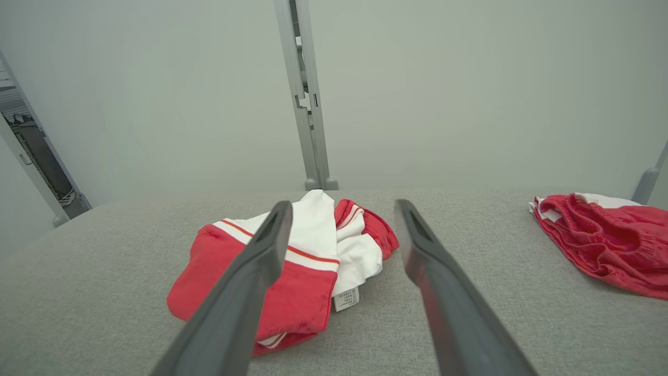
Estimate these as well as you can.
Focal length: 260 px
- distance from camera to pixel 428,169: 76.9 cm.
- range to pixel 565,329: 21.1 cm.
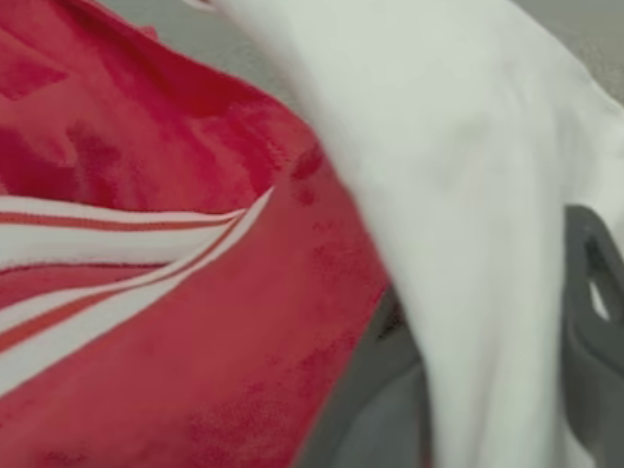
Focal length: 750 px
- distance from camera to pixel 438,242: 8.5 cm.
- range to pixel 407,208: 8.7 cm.
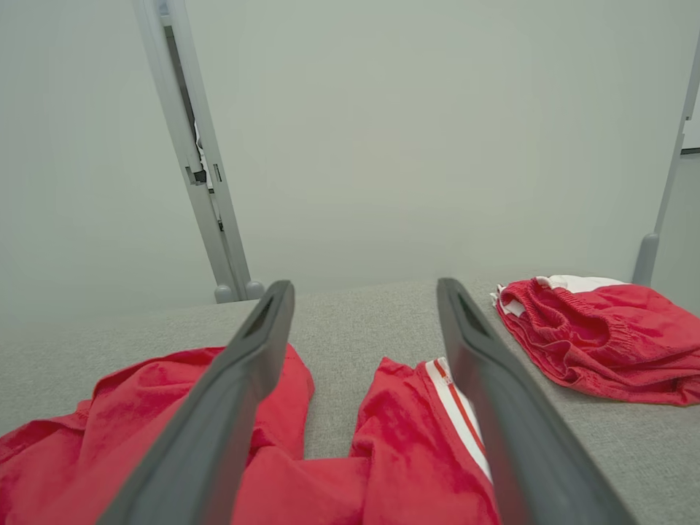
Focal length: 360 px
- distance from camera to pixel 44,92: 62.8 cm.
- range to pixel 309,308: 43.5 cm.
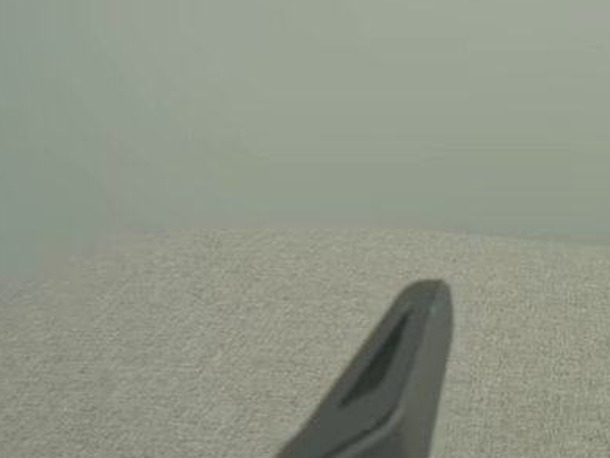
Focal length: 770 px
- distance from camera to pixel 300,16: 73.7 cm.
- range to pixel 236,82: 78.5 cm.
